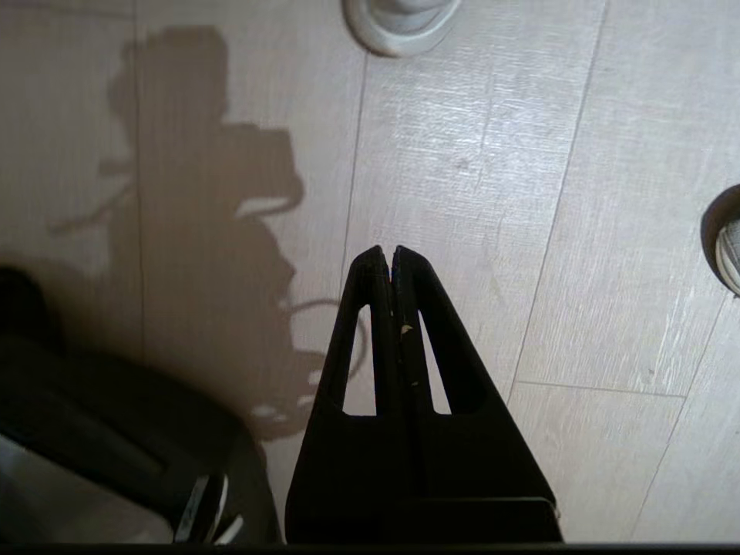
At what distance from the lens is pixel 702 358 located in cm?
58.4

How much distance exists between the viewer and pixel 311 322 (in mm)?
526

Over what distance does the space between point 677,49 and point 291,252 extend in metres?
0.403

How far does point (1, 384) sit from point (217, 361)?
0.238 m

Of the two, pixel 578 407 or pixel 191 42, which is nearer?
pixel 191 42

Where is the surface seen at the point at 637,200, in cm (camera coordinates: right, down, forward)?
(26.9, -7.8, 50.9)

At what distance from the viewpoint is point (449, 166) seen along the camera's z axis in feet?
1.579

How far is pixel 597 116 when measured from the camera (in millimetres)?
476

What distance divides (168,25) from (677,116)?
474 mm

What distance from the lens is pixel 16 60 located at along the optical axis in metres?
0.416

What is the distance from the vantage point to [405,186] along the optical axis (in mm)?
485

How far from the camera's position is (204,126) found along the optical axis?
449 millimetres

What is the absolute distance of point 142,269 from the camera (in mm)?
491

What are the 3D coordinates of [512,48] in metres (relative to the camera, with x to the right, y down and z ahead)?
(0.126, -0.204, 0.448)

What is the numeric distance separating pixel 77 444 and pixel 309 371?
26.5 centimetres

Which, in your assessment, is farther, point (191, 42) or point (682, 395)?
point (682, 395)

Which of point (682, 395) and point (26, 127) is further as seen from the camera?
point (682, 395)

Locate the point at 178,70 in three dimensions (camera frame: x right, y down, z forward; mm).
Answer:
(-170, -183, 431)

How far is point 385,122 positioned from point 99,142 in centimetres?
26.5

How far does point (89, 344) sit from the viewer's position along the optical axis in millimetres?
515

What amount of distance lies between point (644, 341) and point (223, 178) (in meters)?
0.490
